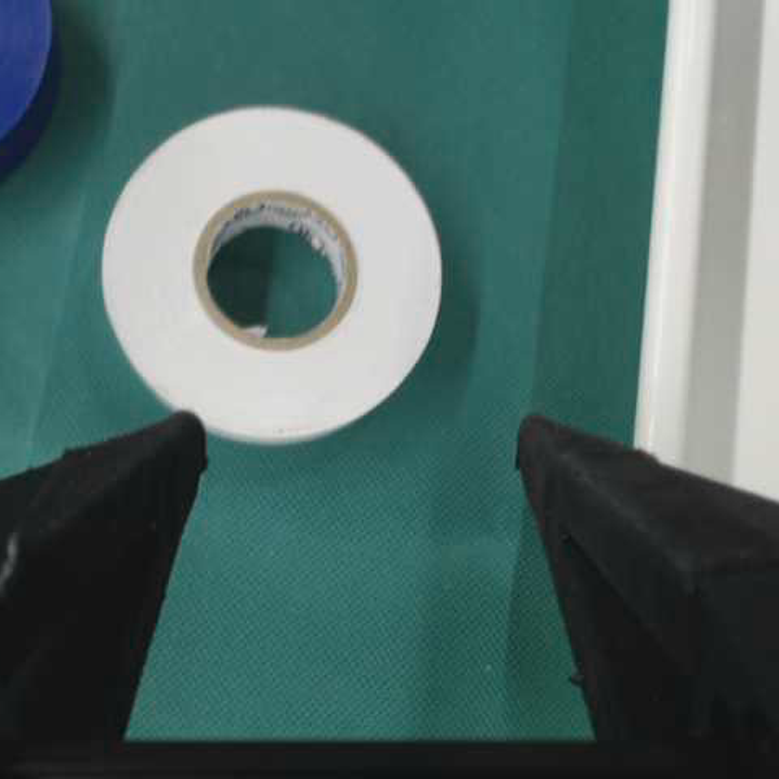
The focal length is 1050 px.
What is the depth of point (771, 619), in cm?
8.2
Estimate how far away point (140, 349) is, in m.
0.230
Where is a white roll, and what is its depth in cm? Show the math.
Pixel: (247, 169)
Endpoints: (152, 154), (390, 393)
Size in the image = √((390 - 152)² + (393 - 154)²) = 337 px
Actual size ≈ 7.5 cm
Distance = focal length × actual size / size in the image = 1050 × 7.5 / 337 = 23.4 cm
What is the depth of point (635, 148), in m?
0.272
